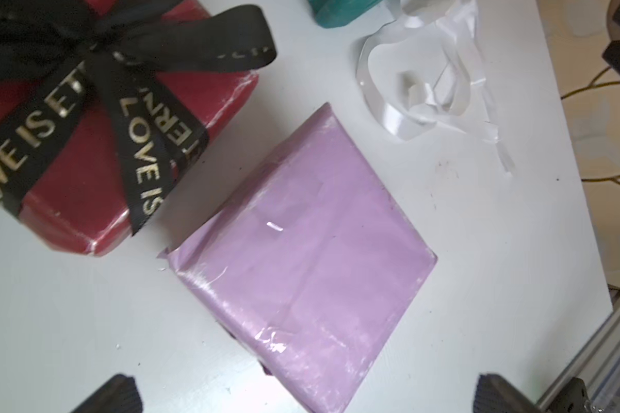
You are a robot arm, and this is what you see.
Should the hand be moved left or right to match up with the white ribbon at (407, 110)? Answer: right
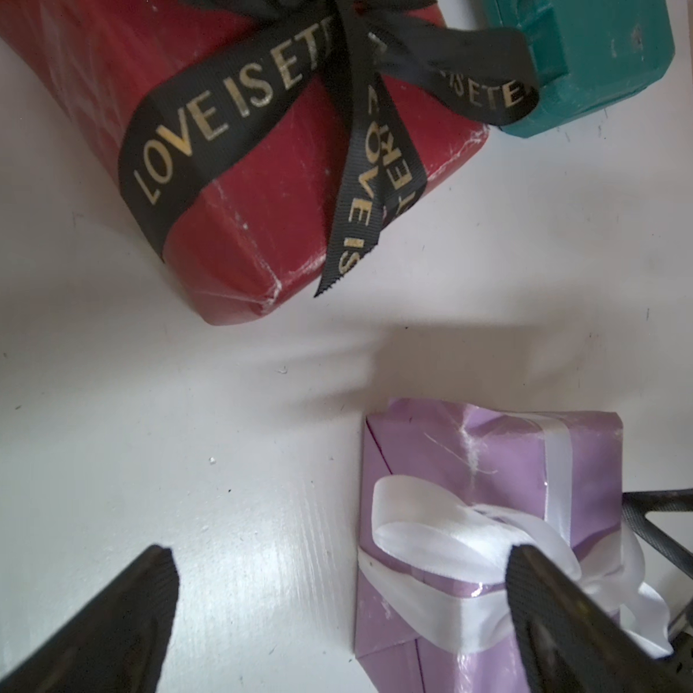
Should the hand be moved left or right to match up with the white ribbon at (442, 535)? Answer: right
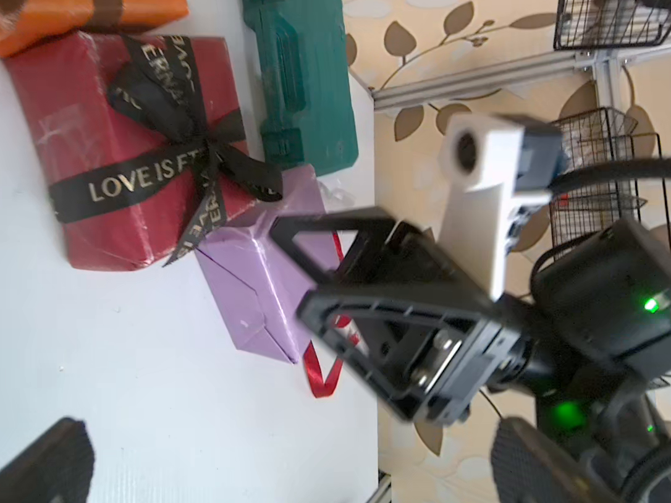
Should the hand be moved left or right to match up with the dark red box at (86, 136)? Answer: left
